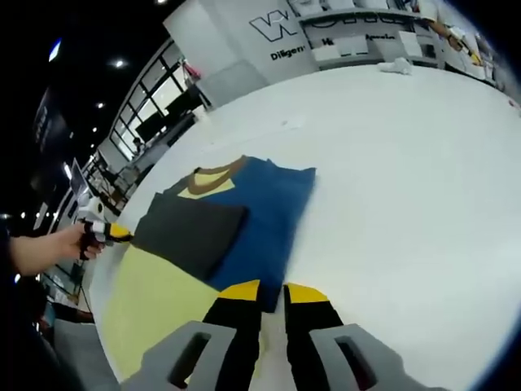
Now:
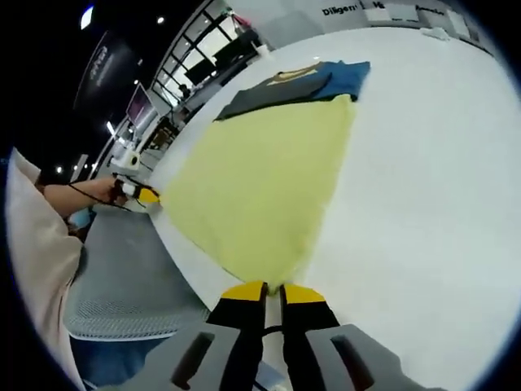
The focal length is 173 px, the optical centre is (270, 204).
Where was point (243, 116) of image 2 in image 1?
[150, 259]
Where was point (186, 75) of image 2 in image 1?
[137, 130]
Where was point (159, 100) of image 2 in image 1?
[116, 153]
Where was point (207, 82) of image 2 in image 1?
[156, 140]
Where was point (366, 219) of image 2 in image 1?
out of view
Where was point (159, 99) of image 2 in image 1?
[116, 152]
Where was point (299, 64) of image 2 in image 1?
[222, 152]
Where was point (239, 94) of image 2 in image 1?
[155, 200]
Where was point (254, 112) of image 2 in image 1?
[158, 262]
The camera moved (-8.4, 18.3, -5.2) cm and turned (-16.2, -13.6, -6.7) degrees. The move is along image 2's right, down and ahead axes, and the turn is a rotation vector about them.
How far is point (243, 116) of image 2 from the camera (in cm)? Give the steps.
In image 1: (150, 259)
Lens distortion: too large to triangulate
Depth by eye ≈ 32.3 cm
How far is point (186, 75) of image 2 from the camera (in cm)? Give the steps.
In image 1: (137, 130)
Lens distortion: too large to triangulate
Depth by eye ≈ 198.2 cm
